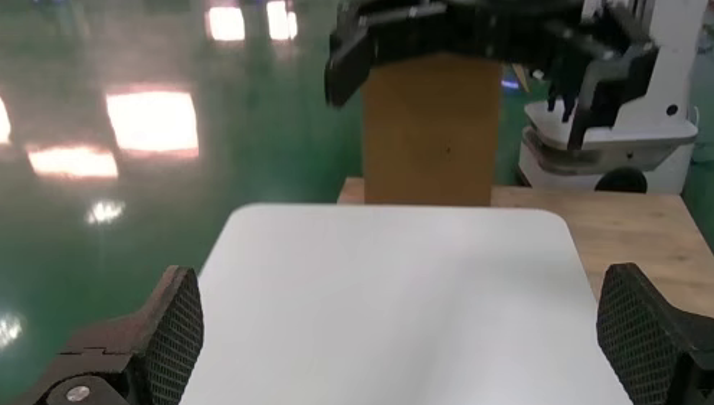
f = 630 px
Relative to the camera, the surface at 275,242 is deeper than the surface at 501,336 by 6 inches.
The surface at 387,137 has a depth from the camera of 57 inches.
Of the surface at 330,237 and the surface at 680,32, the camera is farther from the surface at 680,32.
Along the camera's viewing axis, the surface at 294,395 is 28 inches out.
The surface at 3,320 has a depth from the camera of 78 inches.
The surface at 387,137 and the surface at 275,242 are 21 inches apart.
